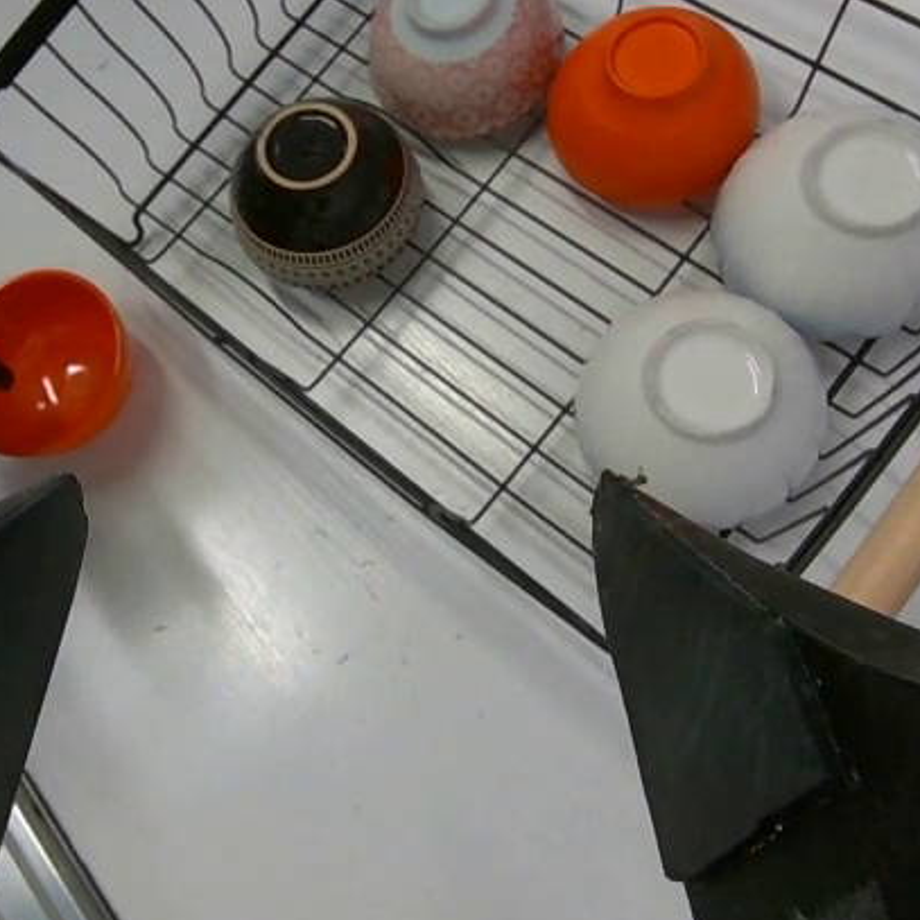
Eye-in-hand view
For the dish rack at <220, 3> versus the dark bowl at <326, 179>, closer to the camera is the dark bowl.
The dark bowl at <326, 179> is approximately 10.4 cm in width.
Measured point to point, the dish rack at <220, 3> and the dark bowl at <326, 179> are 23.5 cm apart.
